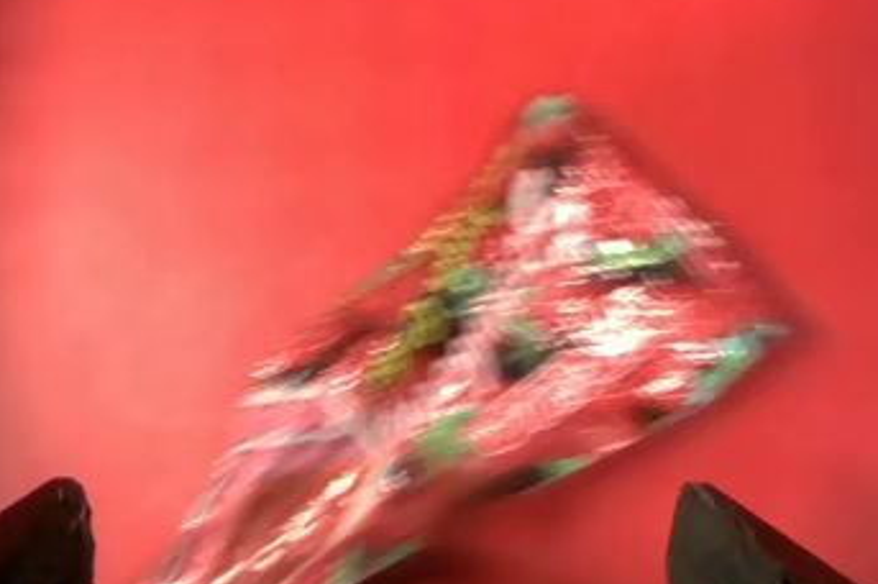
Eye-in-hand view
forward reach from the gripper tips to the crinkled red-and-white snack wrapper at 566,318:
5.1 centimetres.
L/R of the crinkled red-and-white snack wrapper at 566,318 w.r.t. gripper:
Right.
